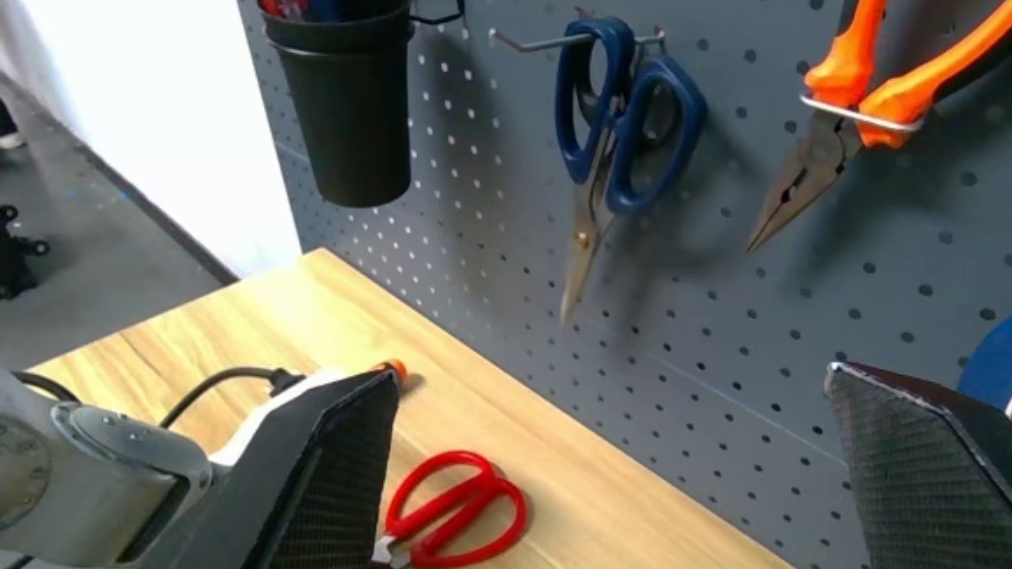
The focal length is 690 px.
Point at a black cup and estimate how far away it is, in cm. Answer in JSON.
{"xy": [347, 65], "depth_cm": 37.6}
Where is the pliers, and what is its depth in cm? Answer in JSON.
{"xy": [853, 118], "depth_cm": 24.8}
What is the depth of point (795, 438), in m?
0.399
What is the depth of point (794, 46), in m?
0.279
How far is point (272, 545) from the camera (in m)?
0.063
